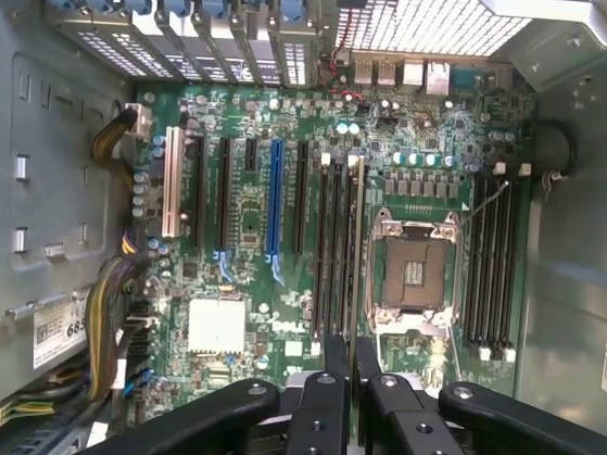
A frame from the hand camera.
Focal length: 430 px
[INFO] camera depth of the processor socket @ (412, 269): 344 mm
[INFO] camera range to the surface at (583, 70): 243 mm
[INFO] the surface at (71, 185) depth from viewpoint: 271 mm
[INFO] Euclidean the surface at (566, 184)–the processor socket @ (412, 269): 127 mm
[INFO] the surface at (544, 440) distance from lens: 82 mm
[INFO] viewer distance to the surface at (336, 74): 334 mm
